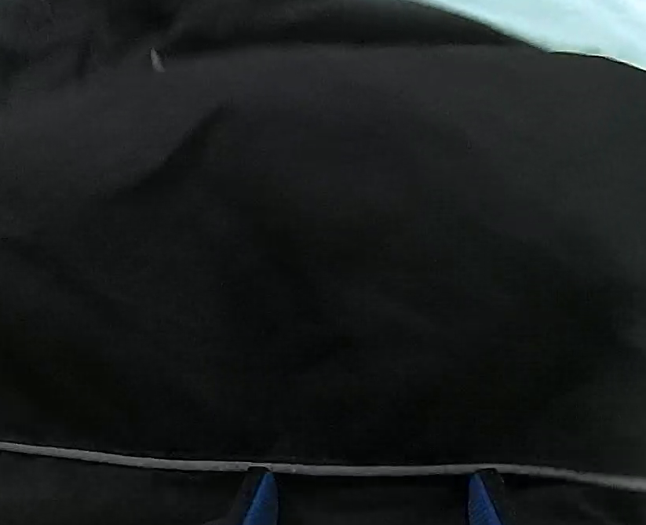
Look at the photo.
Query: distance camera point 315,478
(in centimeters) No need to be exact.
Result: Roughly 11 centimeters.
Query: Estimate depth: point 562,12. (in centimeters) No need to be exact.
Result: About 20 centimeters from the camera.
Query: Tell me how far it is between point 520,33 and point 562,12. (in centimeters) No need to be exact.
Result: Around 4 centimeters.
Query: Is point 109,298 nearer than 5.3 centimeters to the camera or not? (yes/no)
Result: no
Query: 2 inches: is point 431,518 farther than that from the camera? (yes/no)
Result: yes
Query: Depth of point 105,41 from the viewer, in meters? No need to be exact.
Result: 0.20 meters, roughly.
